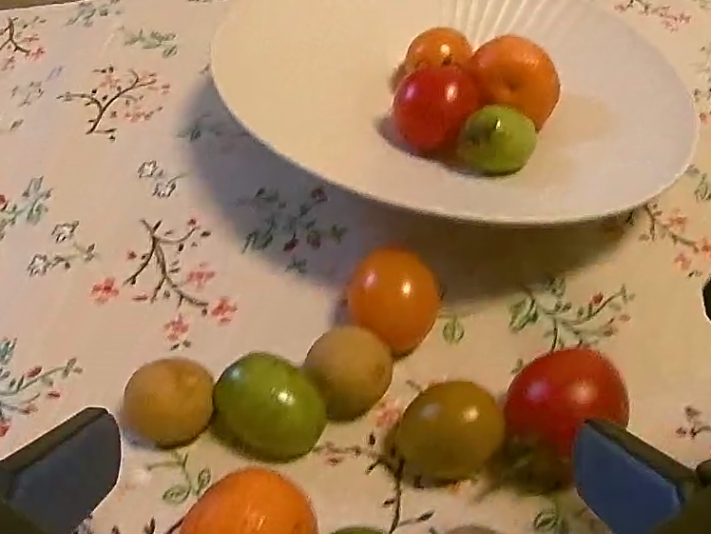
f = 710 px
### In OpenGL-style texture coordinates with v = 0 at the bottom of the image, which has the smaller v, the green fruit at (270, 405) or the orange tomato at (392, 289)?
The green fruit.

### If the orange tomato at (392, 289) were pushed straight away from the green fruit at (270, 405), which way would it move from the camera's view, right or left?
Right.

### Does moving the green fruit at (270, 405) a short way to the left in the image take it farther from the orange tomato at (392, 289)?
Yes.

